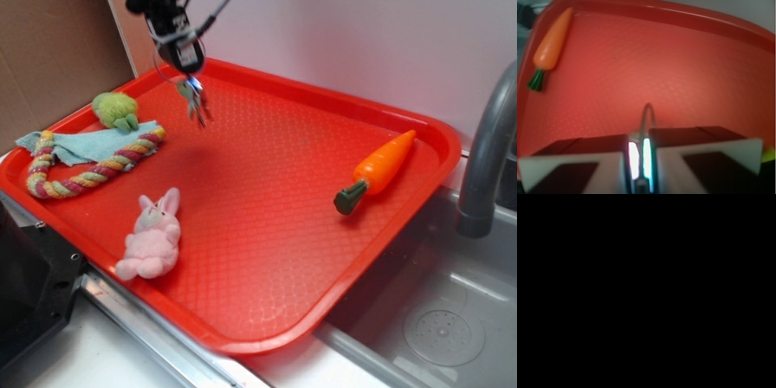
Query: Are the camera and the tray at pixel (658, 69) separated by more than 0.3 m?
Result: no
Query: If you measured straight from the orange toy carrot at pixel (551, 44) to the tray at pixel (658, 69) with a ruler, what would you get (metres)?
Result: 0.145
Query: Check the photo: how much farther is the spot at pixel (551, 67) than the spot at pixel (765, 87) (metres)?
Result: 0.039
Query: What is the depth value of the spot at pixel (664, 61) (metres)?
Result: 0.158
Query: Which sits in front relative to the camera, the orange toy carrot at pixel (551, 44) or the spot at pixel (728, 43)?
Result: spot at pixel (728, 43)
Query: The spot at pixel (534, 34) and the spot at pixel (669, 100): which one is nearer to the camera?
Result: spot at pixel (669, 100)
